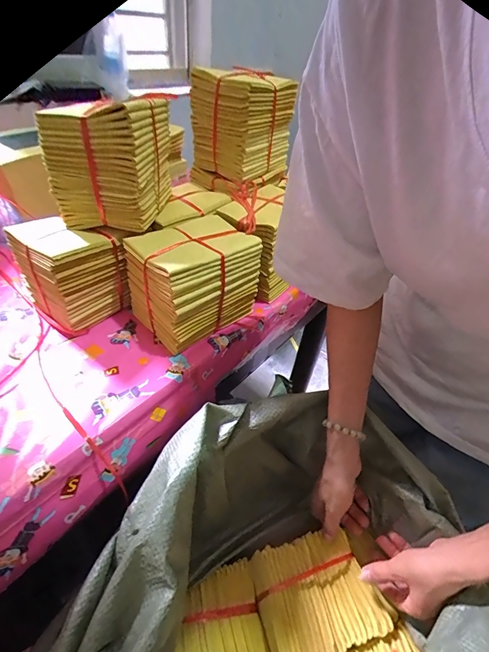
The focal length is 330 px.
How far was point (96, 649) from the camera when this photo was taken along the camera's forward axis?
29.0 centimetres

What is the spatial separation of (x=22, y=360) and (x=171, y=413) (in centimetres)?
22.3

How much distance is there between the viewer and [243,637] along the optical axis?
15.57 inches

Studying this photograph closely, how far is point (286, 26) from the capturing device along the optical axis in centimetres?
131.6

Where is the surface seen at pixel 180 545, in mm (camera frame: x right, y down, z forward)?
(-62, 212, 321)

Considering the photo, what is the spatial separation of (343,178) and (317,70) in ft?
0.266

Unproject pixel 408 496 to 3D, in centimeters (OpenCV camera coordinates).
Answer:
(20.9, 21.7, 42.4)

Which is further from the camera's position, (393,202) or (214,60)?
(214,60)

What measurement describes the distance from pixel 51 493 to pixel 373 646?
0.413 metres

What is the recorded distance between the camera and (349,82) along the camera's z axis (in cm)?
23.0

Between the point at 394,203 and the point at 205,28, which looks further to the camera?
the point at 205,28

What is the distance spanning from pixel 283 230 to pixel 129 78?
3.533 ft

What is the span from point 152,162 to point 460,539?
589 mm

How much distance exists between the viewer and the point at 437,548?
14.31 inches

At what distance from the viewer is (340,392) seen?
1.428 ft

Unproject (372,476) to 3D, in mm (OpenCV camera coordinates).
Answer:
(188, 222, 491)

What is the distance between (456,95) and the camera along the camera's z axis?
0.192 m

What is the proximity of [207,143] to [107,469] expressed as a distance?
21.59 inches

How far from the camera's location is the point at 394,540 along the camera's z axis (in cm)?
43.3

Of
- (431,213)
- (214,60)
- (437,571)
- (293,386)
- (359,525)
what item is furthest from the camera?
(214,60)

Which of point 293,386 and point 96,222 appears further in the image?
point 293,386

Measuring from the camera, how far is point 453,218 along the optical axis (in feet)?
0.765

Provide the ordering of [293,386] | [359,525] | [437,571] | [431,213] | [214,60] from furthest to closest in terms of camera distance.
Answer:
[214,60], [293,386], [359,525], [437,571], [431,213]
